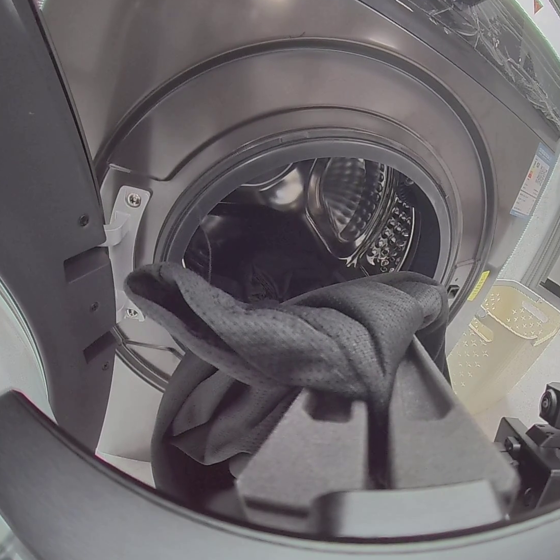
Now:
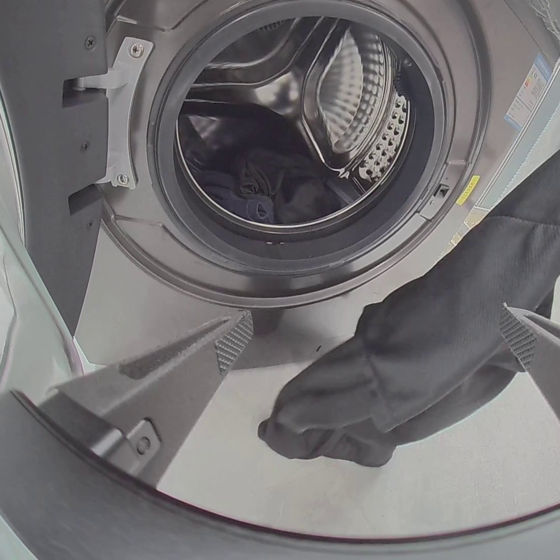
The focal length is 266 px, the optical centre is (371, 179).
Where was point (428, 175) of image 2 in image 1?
[438, 279]
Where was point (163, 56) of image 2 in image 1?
[162, 204]
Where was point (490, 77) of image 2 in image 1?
[493, 180]
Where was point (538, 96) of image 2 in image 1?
[542, 182]
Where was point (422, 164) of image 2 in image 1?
[431, 270]
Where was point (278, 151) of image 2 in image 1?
[284, 251]
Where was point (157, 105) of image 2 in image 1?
[161, 250]
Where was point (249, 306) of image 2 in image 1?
hidden
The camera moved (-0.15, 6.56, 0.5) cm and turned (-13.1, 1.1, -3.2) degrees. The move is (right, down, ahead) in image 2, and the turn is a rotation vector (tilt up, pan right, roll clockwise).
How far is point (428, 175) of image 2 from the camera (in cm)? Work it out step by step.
Same point in image 1: (438, 279)
Lens distortion: too large to triangulate
Estimated depth ≈ 35.0 cm
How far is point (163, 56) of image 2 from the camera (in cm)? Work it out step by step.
Same point in image 1: (162, 204)
Lens distortion: too large to triangulate
Estimated depth ≈ 15.8 cm
